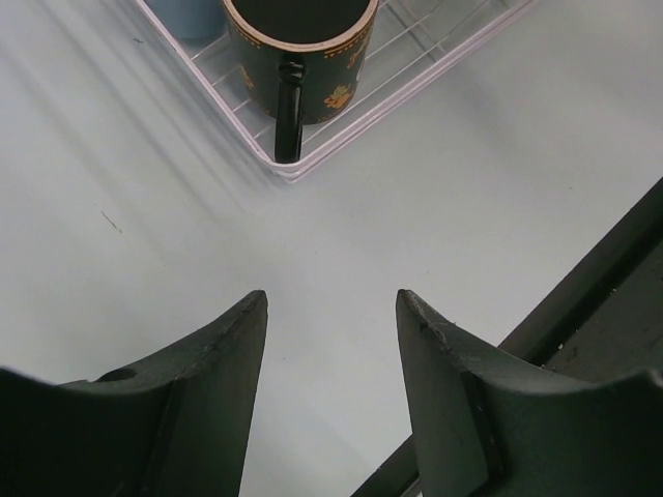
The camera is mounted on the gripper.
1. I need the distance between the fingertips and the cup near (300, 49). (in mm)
174
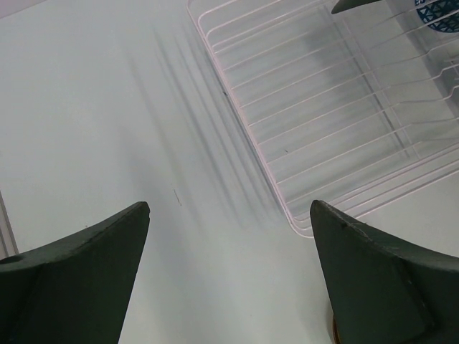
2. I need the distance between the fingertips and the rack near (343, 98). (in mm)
338
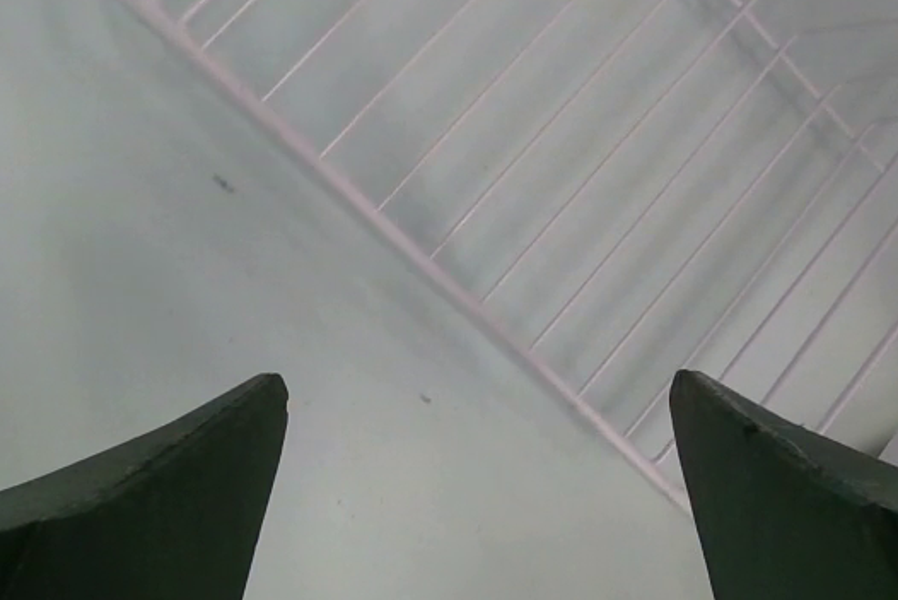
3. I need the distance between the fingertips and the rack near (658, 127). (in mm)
218
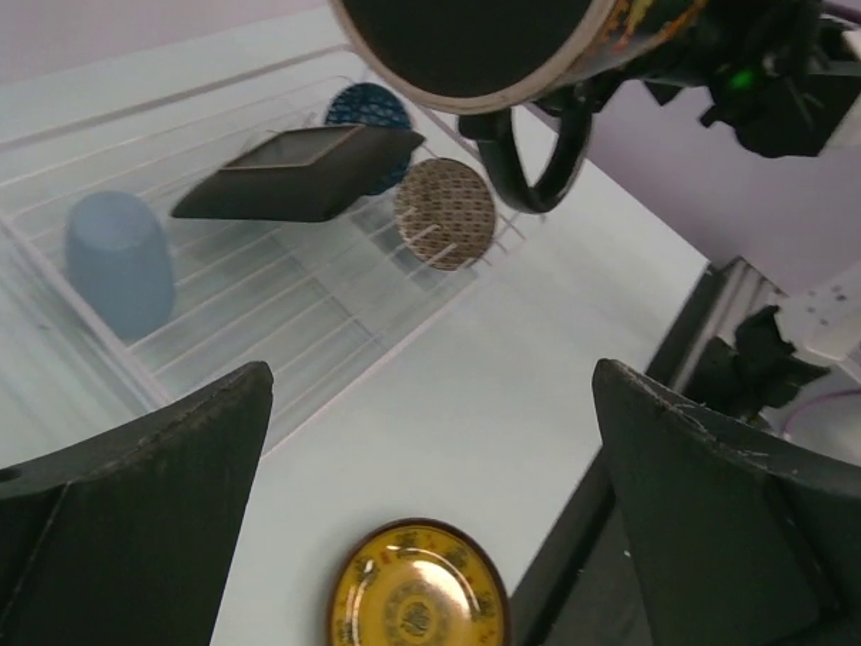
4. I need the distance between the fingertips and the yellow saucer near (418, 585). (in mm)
361
